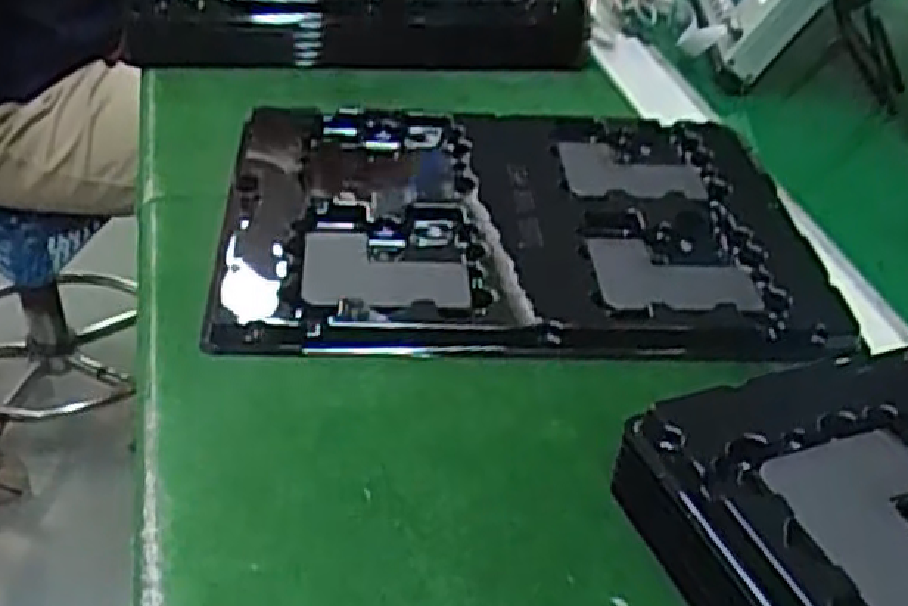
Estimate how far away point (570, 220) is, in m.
0.520
